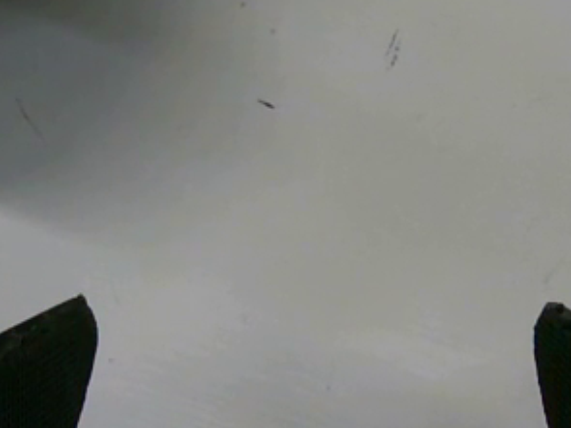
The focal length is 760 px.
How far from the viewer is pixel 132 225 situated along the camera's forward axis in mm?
304

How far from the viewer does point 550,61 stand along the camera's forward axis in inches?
14.34

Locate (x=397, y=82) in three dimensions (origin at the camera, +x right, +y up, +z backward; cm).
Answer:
(5.1, 5.9, -34.0)

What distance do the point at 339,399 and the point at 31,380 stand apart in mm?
218

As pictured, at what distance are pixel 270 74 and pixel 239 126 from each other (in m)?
0.03

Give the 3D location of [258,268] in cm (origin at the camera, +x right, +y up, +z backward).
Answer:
(-1.1, -2.2, -31.7)

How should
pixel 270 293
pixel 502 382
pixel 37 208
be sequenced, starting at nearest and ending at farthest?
pixel 37 208
pixel 270 293
pixel 502 382

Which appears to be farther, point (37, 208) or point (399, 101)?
point (399, 101)

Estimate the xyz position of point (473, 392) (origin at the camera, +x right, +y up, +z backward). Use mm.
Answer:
(86, -82, -342)

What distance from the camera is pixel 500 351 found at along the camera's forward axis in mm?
348

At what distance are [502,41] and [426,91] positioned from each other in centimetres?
4.9

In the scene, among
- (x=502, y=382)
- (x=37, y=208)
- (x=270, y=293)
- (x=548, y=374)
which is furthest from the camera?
(x=502, y=382)

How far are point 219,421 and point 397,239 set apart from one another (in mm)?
109

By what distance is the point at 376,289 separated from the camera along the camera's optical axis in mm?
332

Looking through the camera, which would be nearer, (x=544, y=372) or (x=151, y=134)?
(x=544, y=372)

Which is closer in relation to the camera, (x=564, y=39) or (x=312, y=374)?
(x=312, y=374)

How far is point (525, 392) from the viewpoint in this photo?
1.149ft

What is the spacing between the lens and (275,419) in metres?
0.32

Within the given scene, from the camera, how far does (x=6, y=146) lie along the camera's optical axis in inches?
11.52

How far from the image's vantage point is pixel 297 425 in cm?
31.8

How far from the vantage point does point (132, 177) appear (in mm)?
305

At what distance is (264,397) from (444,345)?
86 mm

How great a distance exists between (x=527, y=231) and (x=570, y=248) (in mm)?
26
